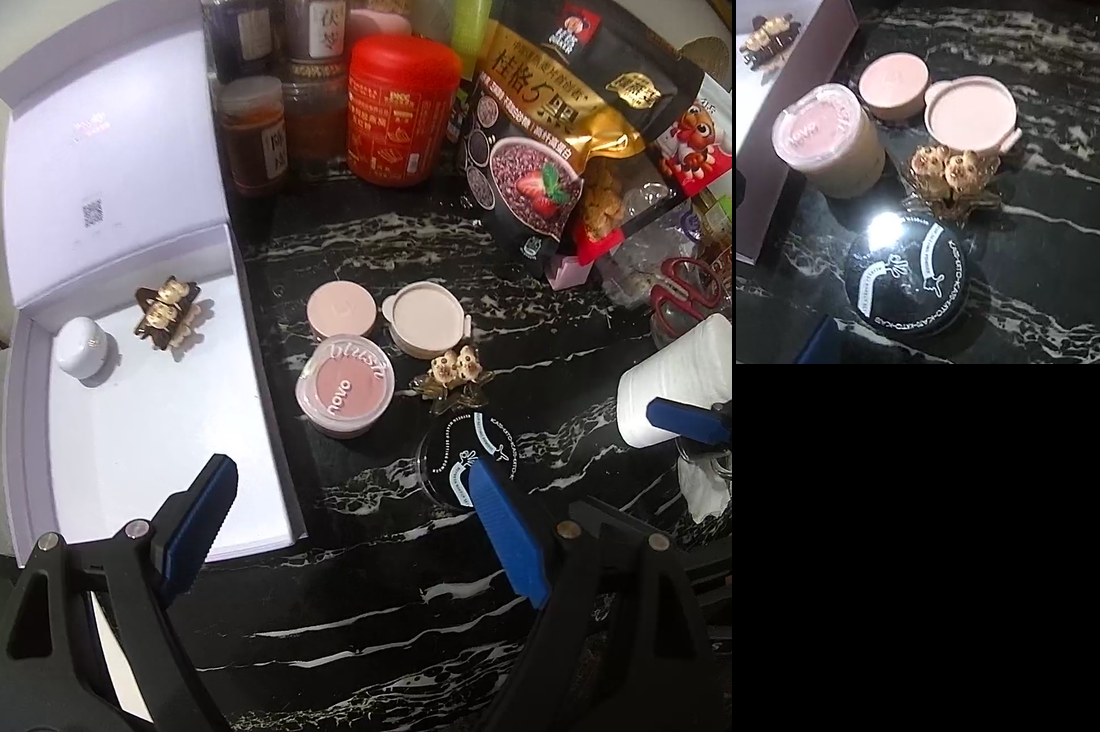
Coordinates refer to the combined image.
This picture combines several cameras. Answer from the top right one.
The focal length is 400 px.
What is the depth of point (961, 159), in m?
0.218
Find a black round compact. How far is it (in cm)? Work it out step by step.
Location: (908, 276)
Endpoints: (877, 331), (934, 218)
Size in the image = √((934 - 877)² + (331 - 218)²) = 127 px
Physical size ≈ 6.7 cm
Distance from the camera = focal length × physical size / size in the image = 400 × 6.7 / 127 = 21.1 cm
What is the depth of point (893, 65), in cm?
27.2
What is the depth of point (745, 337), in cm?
22.9
